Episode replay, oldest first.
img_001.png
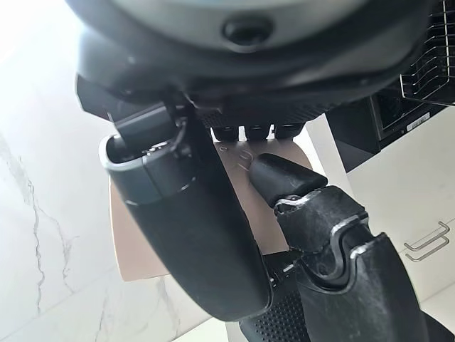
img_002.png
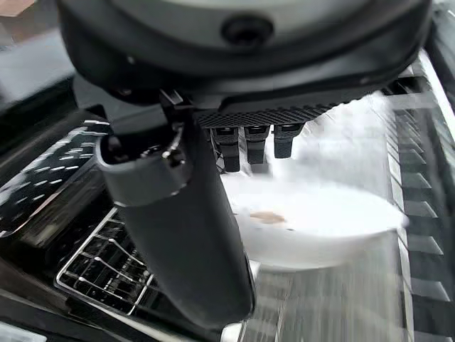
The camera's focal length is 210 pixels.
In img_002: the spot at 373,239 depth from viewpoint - 0.161 meters.
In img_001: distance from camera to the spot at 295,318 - 0.128 meters.
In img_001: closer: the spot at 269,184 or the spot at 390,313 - The spot at 390,313.
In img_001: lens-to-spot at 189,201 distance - 0.063 meters.
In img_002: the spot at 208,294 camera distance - 0.076 meters.
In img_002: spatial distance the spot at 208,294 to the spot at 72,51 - 0.080 meters.
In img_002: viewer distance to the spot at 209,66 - 0.048 meters.
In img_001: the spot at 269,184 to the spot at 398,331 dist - 0.065 meters.
